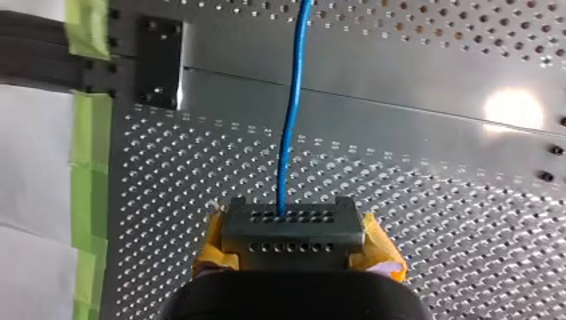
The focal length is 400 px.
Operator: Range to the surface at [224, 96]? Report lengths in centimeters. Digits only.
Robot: 46.3
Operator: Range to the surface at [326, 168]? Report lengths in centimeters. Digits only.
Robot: 46.7
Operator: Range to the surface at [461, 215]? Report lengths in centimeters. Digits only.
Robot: 45.7
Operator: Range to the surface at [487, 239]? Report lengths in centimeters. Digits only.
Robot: 46.1
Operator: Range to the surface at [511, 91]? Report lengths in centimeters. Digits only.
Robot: 41.6
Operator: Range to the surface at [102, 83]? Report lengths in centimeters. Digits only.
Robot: 48.1
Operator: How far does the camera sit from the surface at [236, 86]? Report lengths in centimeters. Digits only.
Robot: 45.8
